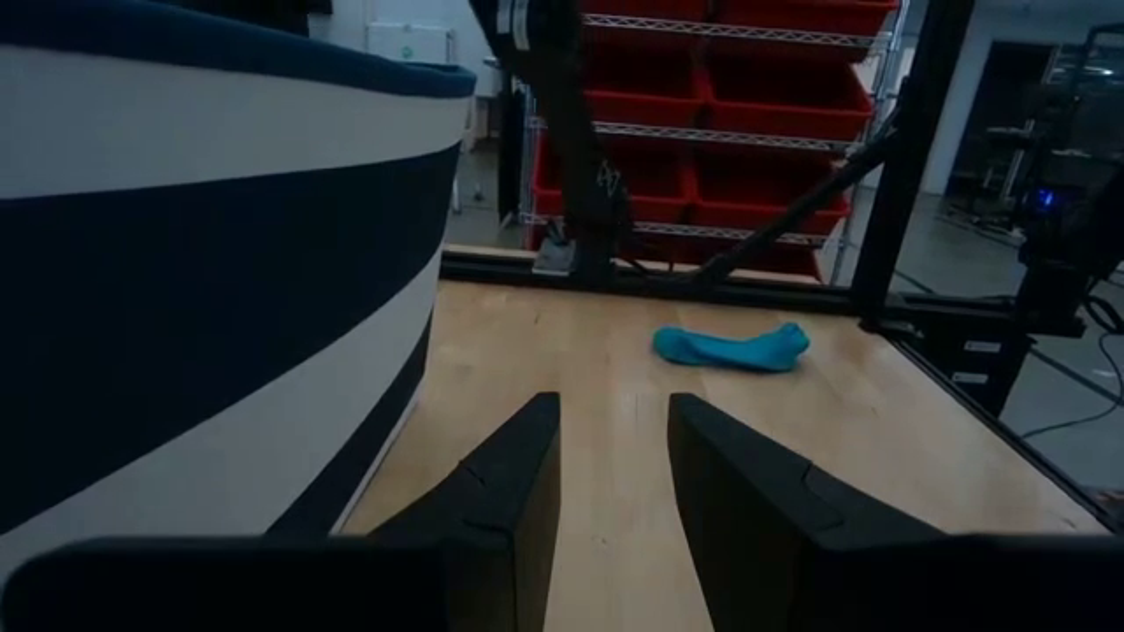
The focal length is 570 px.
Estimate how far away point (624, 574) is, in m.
0.314
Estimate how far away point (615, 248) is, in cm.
75.4
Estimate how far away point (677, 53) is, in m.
1.044
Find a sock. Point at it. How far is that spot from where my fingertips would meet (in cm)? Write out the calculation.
Where the fingertips would meet: at (619, 421), depth ≈ 11.0 cm
Sock: at (733, 344), depth ≈ 59.8 cm
Forward = object depth - fingertip depth = 59.8 - 11.0 = 48.8 cm
Right of the fingertips ≈ 16.5 cm
Down from the fingertips ≈ 0.6 cm
Distance = √(forward² + right² + down²) = √(48.8² + 16.5² + 0.6²) = 51.5 cm
